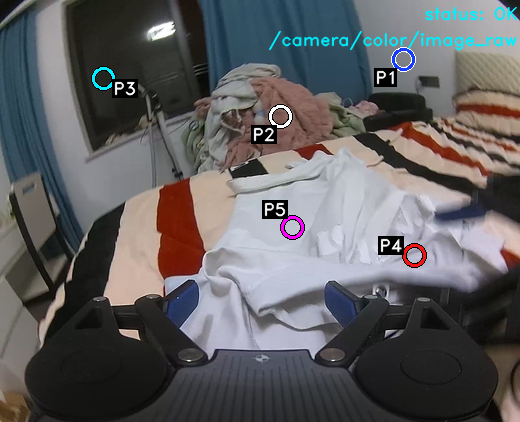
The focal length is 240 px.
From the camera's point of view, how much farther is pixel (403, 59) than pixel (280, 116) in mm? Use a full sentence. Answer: Pixel (403, 59) sits deeper in the scene than pixel (280, 116), by 242 mm.
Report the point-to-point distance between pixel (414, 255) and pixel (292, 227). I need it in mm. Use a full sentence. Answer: The Euclidean distance from pixel (414, 255) to pixel (292, 227) measures 165 mm.
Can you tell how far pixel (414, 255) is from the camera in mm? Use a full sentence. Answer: The range from the camera to pixel (414, 255) is 195 mm.
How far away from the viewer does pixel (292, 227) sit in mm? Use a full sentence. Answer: The camera depth at pixel (292, 227) is 322 mm.
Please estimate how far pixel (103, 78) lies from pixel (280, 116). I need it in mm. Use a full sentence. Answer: The actual distance between pixel (103, 78) and pixel (280, 116) is close to 1371 mm.
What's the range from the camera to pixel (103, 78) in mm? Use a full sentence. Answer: Seen from the camera, pixel (103, 78) lies at a depth of 1222 mm.
